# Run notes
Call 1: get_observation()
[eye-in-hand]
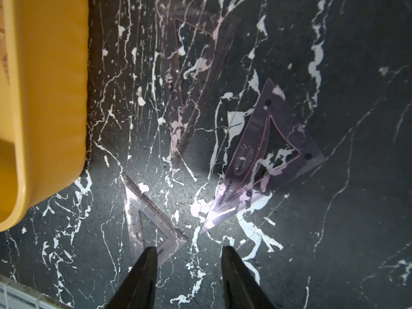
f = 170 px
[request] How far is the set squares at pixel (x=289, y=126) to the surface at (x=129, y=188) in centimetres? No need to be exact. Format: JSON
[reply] {"answer_cm": 14}
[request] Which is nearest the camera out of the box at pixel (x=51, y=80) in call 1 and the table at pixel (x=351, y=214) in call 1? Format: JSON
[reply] {"answer": "box"}
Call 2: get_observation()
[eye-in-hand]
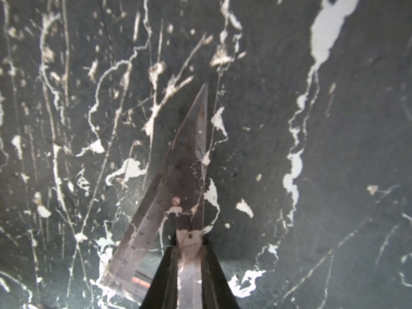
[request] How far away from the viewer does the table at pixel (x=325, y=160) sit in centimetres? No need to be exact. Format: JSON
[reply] {"answer_cm": 9}
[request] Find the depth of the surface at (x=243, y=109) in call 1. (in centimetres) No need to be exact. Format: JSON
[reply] {"answer_cm": 13}
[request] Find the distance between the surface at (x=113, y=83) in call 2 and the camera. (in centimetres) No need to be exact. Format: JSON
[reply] {"answer_cm": 7}
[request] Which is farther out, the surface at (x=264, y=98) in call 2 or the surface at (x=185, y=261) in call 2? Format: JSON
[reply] {"answer": "surface at (x=185, y=261) in call 2"}
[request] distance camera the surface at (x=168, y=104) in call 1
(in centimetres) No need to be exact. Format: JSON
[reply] {"answer_cm": 14}
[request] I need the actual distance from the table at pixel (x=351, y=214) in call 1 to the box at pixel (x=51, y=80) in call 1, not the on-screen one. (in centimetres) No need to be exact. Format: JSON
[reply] {"answer_cm": 23}
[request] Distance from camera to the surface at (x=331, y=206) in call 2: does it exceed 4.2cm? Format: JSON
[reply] {"answer": true}
